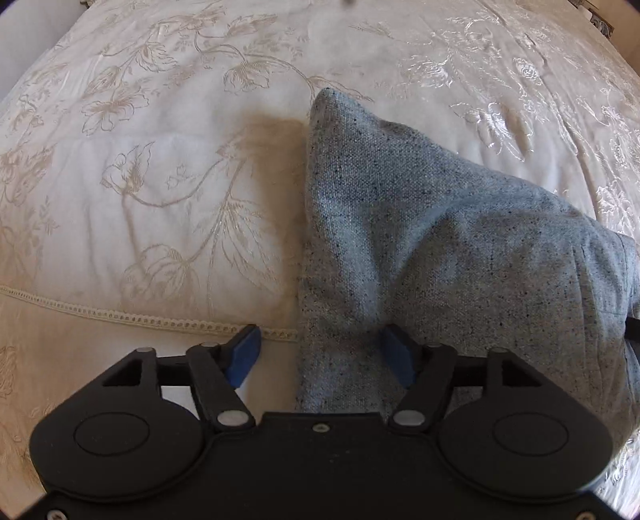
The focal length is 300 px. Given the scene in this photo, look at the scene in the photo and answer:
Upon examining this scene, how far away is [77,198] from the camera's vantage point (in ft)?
0.540

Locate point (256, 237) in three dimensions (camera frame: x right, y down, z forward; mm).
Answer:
(-38, -13, 163)

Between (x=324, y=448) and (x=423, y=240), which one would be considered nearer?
(x=324, y=448)

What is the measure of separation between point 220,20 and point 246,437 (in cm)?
39.8

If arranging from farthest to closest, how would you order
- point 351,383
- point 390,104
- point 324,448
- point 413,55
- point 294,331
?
1. point 413,55
2. point 390,104
3. point 294,331
4. point 351,383
5. point 324,448

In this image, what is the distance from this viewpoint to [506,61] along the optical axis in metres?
0.270

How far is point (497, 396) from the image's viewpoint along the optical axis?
0.204ft

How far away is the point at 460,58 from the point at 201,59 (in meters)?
0.275

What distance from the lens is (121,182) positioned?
6.72 inches

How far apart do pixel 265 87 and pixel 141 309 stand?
0.187 m

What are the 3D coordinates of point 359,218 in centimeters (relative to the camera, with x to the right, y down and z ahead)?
(1.7, -2.0, 14.1)

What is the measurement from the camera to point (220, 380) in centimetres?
7.5

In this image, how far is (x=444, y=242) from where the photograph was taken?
0.140 m

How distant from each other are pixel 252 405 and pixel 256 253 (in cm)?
8.2

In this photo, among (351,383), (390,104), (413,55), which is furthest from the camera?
(413,55)

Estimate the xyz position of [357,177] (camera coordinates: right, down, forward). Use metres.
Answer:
(0.016, -0.040, 0.138)

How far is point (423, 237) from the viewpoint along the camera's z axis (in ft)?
0.469

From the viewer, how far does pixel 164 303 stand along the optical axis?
14.8cm

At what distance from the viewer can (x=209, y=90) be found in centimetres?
20.3

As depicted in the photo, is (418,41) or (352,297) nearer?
(352,297)

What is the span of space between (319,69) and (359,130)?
0.129 metres

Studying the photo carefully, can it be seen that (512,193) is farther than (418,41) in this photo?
No

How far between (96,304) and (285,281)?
0.124 metres
